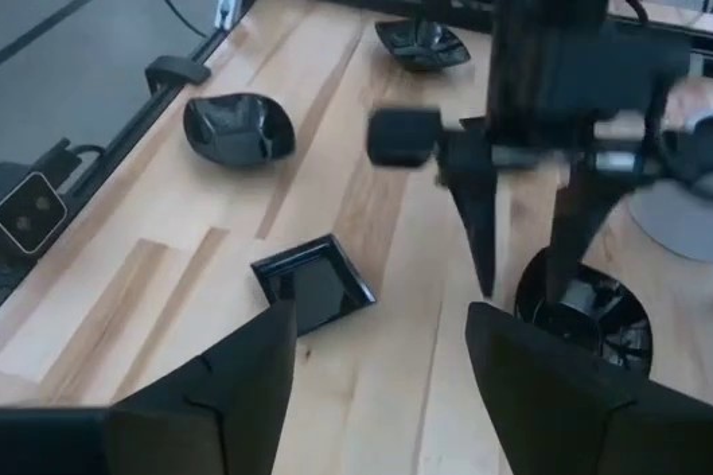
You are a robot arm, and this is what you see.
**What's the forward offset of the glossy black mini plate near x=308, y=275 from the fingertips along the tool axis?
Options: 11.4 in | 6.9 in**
6.9 in

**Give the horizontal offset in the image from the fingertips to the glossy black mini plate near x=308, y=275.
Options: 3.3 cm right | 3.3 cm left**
3.3 cm left

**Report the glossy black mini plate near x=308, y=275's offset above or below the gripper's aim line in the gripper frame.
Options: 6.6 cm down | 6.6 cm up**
6.6 cm down

